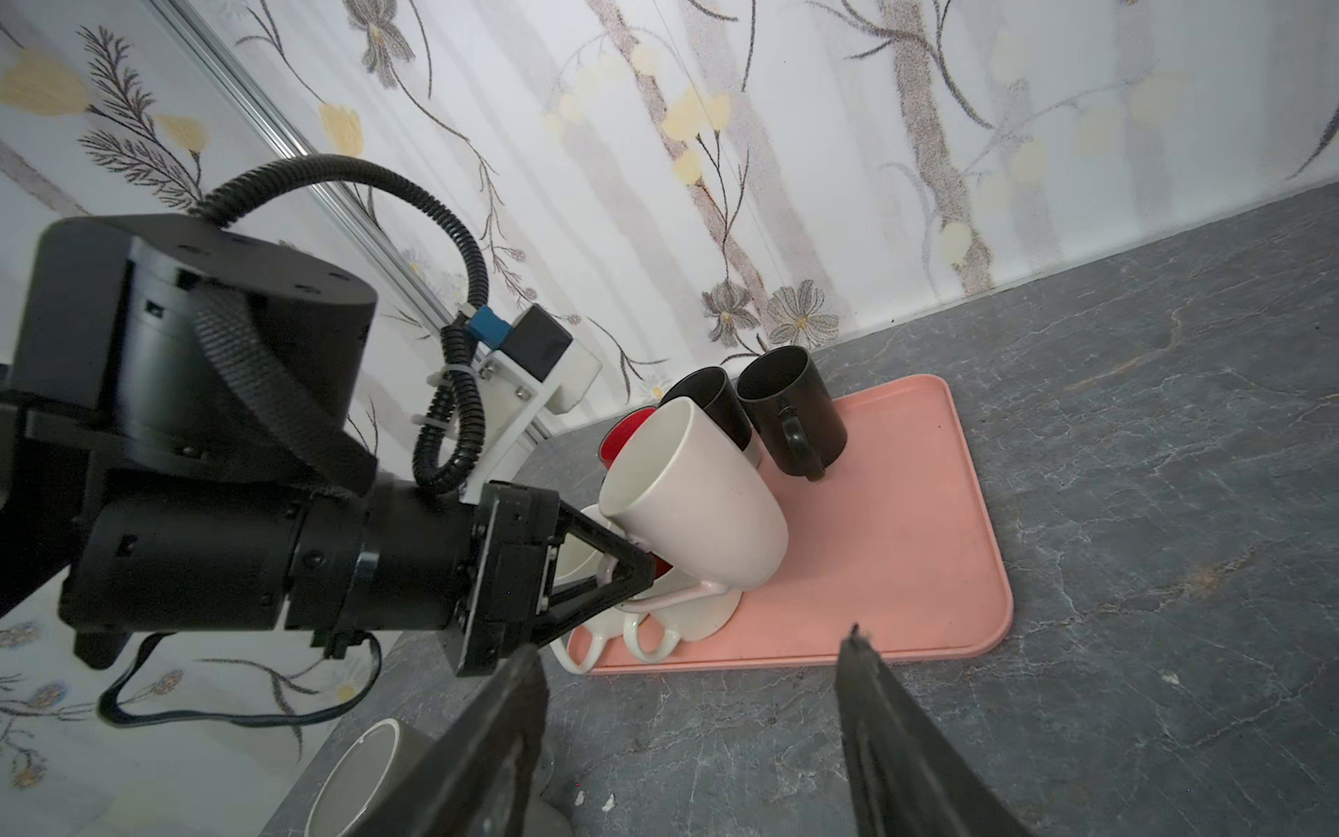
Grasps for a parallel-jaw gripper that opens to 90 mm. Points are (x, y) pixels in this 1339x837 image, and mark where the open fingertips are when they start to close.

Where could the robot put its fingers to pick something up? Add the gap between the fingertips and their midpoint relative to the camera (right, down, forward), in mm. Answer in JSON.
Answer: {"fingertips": [[950, 478], [992, 465]], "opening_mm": 31, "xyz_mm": [224, 52, 375]}

